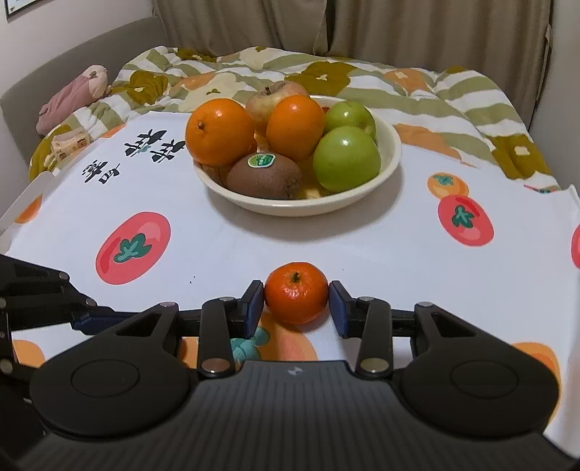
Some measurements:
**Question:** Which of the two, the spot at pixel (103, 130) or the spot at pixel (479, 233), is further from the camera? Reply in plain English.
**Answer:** The more distant is the spot at pixel (103, 130).

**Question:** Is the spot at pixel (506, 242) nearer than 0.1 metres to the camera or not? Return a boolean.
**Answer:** False

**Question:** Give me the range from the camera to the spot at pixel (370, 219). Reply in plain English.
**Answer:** Depth: 0.219 metres.

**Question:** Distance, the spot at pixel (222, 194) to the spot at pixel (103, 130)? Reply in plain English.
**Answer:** ~0.975 metres

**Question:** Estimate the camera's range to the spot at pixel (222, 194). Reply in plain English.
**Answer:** 0.201 metres.

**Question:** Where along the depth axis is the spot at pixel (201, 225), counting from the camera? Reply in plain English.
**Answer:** It's roughly 0.228 metres from the lens.

